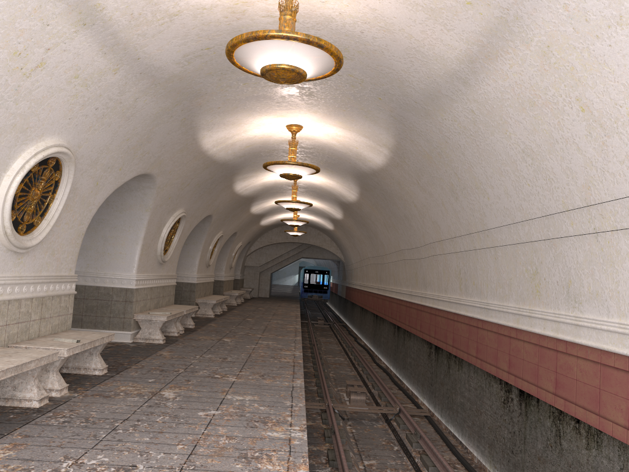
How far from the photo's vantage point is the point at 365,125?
8471 millimetres

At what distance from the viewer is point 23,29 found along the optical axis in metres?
4.12

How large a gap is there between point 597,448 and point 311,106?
580cm

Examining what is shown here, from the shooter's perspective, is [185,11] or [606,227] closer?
[606,227]

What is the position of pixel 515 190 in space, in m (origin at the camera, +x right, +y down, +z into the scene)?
(2.20, -0.49, 5.95)

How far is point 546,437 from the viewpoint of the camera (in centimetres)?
574

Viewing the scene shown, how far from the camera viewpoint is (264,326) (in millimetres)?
14478

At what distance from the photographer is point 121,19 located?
479 centimetres

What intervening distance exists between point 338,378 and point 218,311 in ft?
16.6

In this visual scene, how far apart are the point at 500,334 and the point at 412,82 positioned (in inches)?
132

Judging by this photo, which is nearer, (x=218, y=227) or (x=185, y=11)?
(x=185, y=11)

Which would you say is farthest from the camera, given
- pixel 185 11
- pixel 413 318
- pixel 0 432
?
pixel 413 318

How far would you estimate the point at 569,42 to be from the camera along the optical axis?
3.85 m

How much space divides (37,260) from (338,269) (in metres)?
29.5

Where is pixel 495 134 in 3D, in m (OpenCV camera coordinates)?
(1.89, -1.06, 5.69)

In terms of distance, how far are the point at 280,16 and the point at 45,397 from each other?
423 centimetres

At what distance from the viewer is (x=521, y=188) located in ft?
19.0

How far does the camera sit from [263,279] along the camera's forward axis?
3091cm

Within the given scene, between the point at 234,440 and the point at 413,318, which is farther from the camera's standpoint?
the point at 413,318

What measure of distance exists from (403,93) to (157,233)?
615 centimetres

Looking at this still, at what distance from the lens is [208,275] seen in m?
17.9

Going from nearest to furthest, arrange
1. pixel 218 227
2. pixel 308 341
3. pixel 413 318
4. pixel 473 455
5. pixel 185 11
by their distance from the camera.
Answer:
pixel 185 11 → pixel 473 455 → pixel 413 318 → pixel 218 227 → pixel 308 341

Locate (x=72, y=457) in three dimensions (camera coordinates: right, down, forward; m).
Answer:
(-1.76, 1.61, 3.95)
